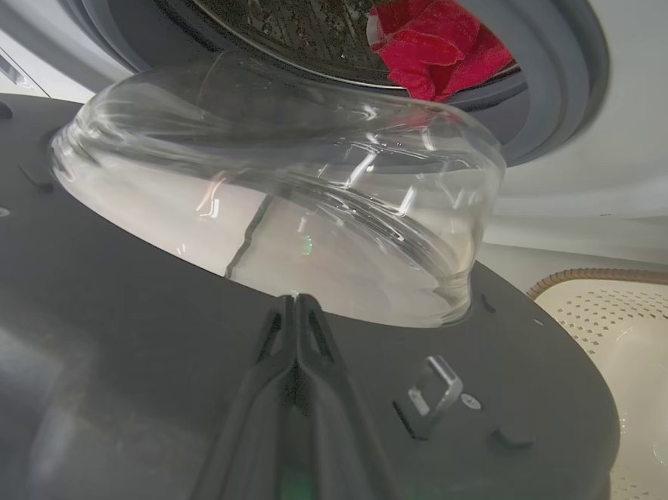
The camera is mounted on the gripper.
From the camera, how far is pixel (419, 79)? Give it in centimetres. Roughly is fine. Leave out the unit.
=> 33
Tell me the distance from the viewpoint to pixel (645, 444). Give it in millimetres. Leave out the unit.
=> 415
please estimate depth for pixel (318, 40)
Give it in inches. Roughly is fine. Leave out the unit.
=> 16
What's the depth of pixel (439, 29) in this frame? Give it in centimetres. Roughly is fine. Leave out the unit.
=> 31
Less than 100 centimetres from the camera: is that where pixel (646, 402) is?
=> yes
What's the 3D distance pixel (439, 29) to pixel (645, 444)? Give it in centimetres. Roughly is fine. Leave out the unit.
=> 46
